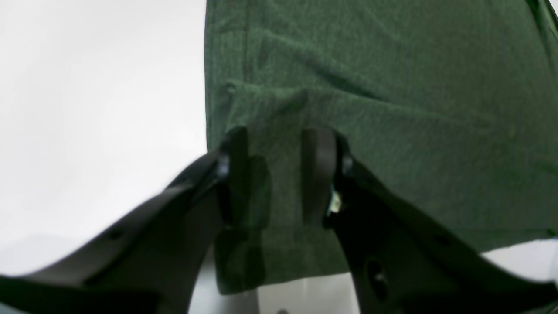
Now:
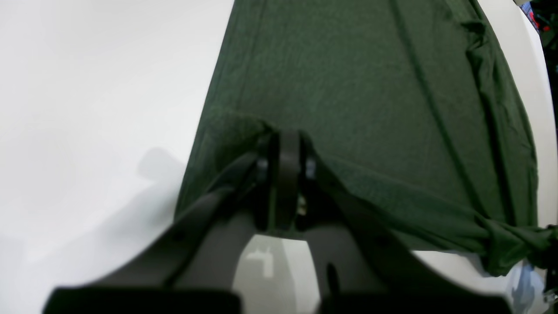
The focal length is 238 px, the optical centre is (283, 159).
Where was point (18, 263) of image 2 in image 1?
out of view
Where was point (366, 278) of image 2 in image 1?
on the gripper
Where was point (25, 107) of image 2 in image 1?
out of view
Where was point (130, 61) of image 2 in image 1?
out of view
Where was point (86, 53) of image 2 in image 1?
out of view
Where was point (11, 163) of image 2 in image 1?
out of view
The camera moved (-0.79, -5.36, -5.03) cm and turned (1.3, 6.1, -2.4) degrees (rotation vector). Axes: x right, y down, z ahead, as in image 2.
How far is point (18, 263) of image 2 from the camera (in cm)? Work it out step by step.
In image 1: out of view, so can't triangulate
Depth by eye ≈ 13.1 cm
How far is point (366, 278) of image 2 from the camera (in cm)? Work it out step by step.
In image 1: it moves with the camera, so can't triangulate
Depth by eye ≈ 5.9 cm
